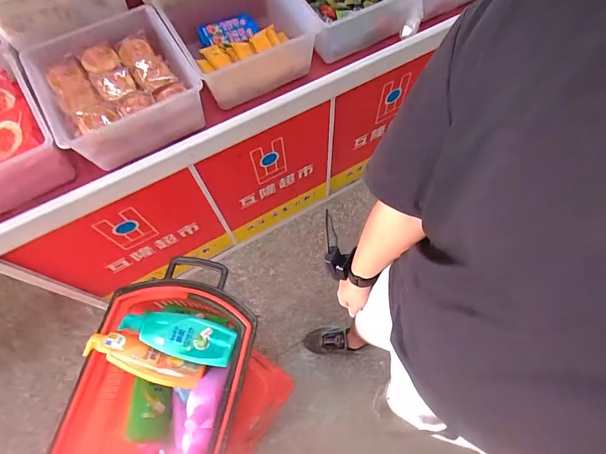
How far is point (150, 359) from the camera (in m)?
0.825
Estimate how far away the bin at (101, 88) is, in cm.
83.6
